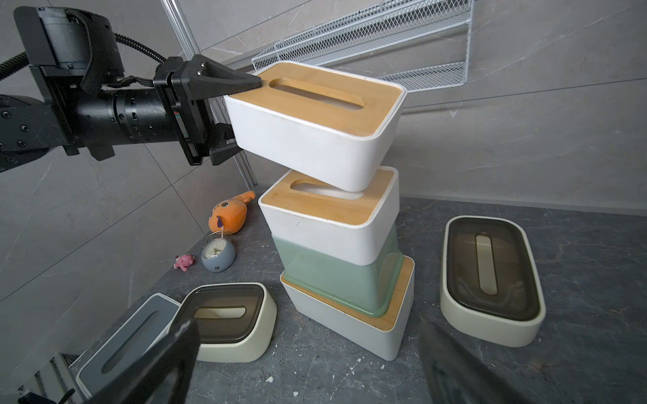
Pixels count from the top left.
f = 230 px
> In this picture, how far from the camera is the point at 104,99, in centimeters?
23.3 cm
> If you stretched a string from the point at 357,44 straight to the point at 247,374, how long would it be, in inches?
26.1 in
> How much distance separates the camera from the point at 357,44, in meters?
0.512 m
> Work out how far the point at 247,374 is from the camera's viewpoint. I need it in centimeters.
40.1 cm
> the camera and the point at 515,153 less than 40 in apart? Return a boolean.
True
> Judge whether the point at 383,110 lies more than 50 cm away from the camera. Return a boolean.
False
